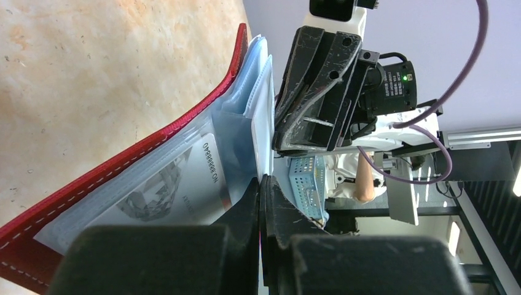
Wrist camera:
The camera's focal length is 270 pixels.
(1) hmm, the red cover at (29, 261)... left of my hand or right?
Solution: left
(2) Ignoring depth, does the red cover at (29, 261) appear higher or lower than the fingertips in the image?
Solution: lower
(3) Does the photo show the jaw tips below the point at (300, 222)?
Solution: no
